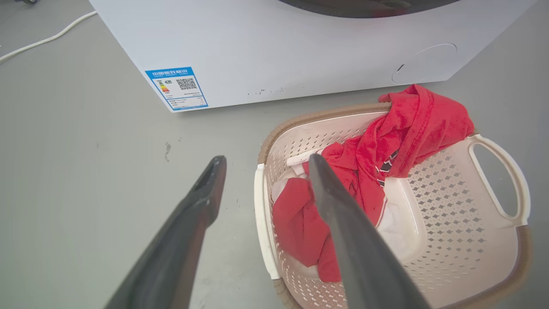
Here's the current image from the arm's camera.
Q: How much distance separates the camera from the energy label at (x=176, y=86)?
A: 35.4 cm
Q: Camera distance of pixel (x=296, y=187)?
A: 33.4 cm
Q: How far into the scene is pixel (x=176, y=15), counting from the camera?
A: 24.0 cm
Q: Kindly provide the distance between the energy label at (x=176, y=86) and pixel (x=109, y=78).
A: 27.1 cm
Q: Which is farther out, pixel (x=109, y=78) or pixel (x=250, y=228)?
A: pixel (x=109, y=78)
